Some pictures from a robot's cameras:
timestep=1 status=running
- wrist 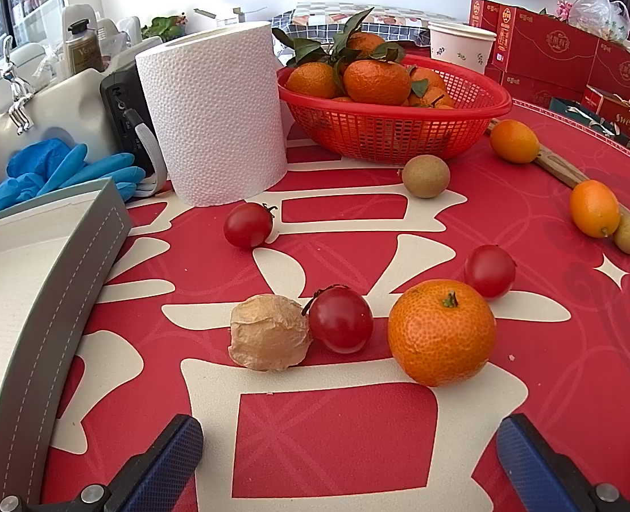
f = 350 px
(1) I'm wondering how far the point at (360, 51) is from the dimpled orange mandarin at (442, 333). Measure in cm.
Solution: Approx. 19cm.
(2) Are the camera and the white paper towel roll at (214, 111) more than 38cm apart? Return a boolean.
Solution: False
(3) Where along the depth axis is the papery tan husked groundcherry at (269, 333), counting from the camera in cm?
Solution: Approx. 11cm.
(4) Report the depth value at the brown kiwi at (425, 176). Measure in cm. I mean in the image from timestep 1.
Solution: Approx. 18cm.
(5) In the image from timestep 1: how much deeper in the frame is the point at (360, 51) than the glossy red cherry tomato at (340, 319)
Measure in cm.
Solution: Approx. 9cm.
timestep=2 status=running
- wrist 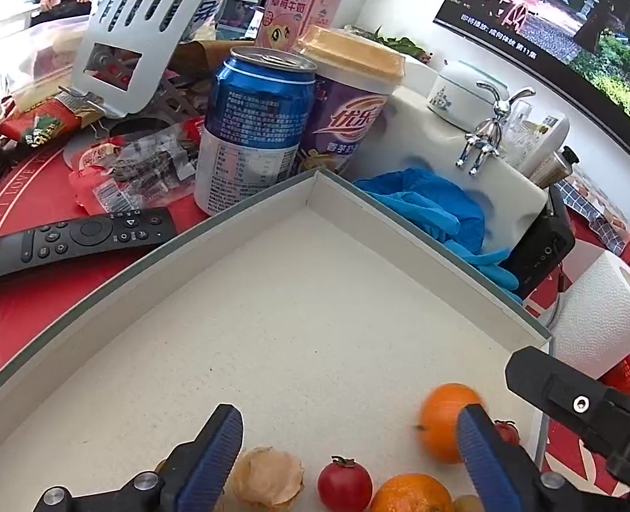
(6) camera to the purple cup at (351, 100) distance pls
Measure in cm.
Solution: Approx. 22cm.
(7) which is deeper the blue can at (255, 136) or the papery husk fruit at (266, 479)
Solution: The blue can.
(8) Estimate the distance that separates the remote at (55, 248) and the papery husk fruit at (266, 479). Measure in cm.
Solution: Approx. 16cm.
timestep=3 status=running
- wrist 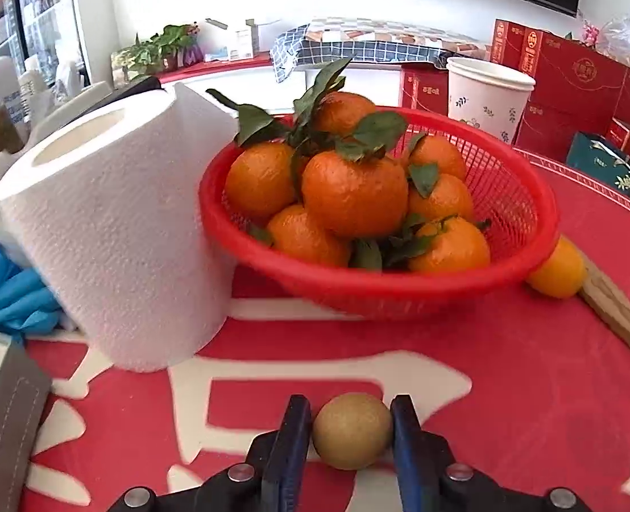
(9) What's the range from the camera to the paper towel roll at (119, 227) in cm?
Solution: Approx. 10cm.
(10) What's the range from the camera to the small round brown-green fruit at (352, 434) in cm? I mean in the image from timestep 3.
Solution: Approx. 9cm.
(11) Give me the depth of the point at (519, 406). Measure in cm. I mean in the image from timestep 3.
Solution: Approx. 11cm.
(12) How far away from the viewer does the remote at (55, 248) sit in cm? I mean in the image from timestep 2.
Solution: Approx. 15cm.
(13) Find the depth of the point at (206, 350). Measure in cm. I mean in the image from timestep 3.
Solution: Approx. 14cm.
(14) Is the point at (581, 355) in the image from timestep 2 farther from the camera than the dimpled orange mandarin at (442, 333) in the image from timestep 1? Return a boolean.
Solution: True
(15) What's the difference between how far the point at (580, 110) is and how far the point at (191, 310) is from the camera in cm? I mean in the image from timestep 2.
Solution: Approx. 106cm.
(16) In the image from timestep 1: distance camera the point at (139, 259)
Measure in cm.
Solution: Approx. 18cm.
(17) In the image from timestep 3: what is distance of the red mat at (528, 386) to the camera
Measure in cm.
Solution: Approx. 12cm.
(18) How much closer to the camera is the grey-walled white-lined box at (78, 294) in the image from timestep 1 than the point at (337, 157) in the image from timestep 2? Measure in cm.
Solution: 12cm.
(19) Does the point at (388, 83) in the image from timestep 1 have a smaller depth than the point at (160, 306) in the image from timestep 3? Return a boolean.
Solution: False
